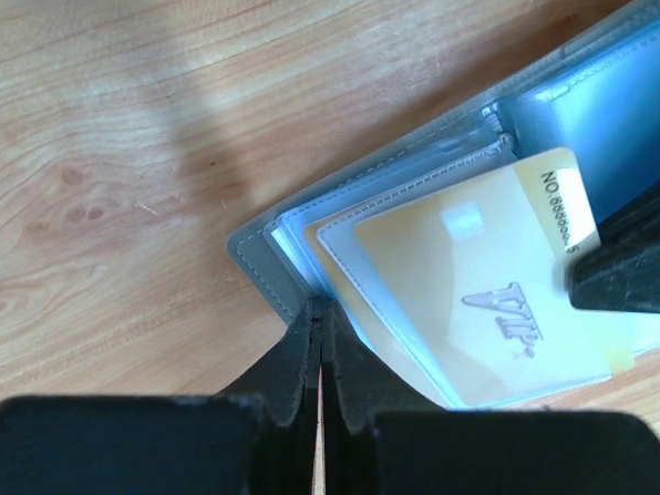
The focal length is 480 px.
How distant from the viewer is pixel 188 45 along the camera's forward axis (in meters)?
0.119

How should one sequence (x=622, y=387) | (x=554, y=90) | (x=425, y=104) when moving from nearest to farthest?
(x=554, y=90) < (x=425, y=104) < (x=622, y=387)

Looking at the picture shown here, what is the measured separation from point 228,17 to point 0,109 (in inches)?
2.42

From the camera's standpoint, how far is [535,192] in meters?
0.112

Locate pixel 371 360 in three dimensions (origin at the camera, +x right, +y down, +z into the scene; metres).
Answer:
(0.008, 0.023, 0.095)

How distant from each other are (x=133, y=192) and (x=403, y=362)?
0.312 ft

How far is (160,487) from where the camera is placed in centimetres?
2.9

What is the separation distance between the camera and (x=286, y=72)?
12.5 centimetres

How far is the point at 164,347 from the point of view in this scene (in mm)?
151

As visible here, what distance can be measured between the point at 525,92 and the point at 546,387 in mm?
89

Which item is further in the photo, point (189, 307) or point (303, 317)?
point (189, 307)

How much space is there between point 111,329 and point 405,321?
0.090m

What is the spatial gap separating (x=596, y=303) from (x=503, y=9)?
8.0 cm

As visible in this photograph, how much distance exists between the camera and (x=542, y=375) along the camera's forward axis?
0.145 meters

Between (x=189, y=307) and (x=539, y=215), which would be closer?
(x=539, y=215)

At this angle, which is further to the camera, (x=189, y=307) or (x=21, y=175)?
(x=189, y=307)

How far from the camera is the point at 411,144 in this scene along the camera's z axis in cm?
13.1

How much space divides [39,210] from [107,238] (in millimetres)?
19

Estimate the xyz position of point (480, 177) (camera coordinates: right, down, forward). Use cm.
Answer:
(3.5, -1.6, 11.3)

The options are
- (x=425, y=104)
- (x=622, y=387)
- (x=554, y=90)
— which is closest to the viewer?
(x=554, y=90)

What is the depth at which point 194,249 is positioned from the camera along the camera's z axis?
14.0 centimetres

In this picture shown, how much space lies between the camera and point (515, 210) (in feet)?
0.378

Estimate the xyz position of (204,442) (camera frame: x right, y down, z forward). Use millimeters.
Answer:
(-8, 13, 31)
